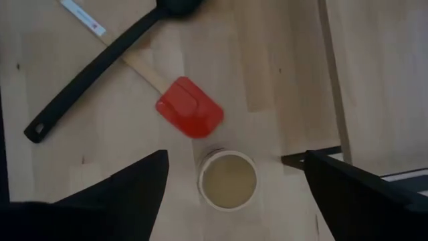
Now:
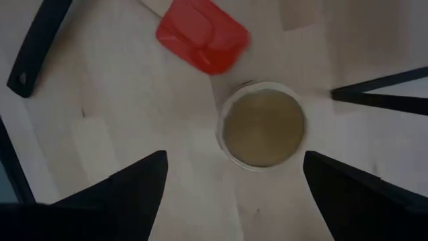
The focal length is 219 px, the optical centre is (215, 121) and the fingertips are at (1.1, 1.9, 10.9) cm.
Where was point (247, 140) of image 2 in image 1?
[219, 188]
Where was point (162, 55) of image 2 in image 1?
[157, 121]
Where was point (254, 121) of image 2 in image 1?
[224, 175]
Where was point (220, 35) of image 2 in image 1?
[203, 111]
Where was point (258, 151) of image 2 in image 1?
[225, 196]
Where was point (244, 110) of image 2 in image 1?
[217, 167]
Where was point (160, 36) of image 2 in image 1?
[158, 107]
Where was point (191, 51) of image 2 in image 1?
[181, 119]
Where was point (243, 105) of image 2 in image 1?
[218, 163]
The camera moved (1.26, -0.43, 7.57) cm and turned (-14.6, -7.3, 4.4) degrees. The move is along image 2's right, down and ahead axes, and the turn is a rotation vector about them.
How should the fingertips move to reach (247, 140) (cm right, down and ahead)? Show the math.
Match in image 1: (219, 188)
Lens distortion: small
Without the rotation = (219, 188) rotated by (14.6, 7.3, -4.4) degrees = (249, 129)
Shift in y = 129 - 140 = -11 px
Pixels from centre = 129 - 121 = 8 px
Depth = (focal length * move down - pixels from centre * move ahead) / shift = (219 * (-0.43) - 8 * 7.57) / (-11) = (-94.17 - 60.56) / (-11) = -154.73 / (-11) = 14.1 cm
Right of the camera = (x - centre x) * depth / focal length = (247 - 215) * 14.1 / 219 = 2.1 cm
Down from the camera = (y - centre y) * depth / focal length = (140 - 121) * 14.1 / 219 = 1.2 cm
From the fingertips = (right, down, depth) - fingertips = (2.1, 1.2, 14.1) - (1.1, 1.9, 10.9) = (1.0, -0.7, 3.2) cm
Between the fingers? no
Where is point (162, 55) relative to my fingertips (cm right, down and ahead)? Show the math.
Match in image 1: (157, 121)
Lens distortion: small
Without the rotation = (157, 121) rotated by (14.6, 7.3, -4.4) degrees = (183, 68)
Shift in x = 183 - 162 = 21 px
Pixels from centre = 183 - 215 = -32 px
Depth = (focal length * move right - pixels from centre * move ahead) / shift = (219 * 1.26 - (-32) * 7.57) / 21 = (275.94 - (-242.24)) / 21 = 518.18 / 21 = 24.7 cm
Right of the camera = (x - centre x) * depth / focal length = (162 - 215) * 24.7 / 219 = -6.0 cm
Down from the camera = (y - centre y) * depth / focal length = (55 - 121) * 24.7 / 219 = -7.4 cm
From the fingertips = (right, down, depth) - fingertips = (-6.0, -7.4, 24.7) - (1.1, 1.9, 10.9) = (-7.1, -9.3, 13.8) cm
Between the fingers? no
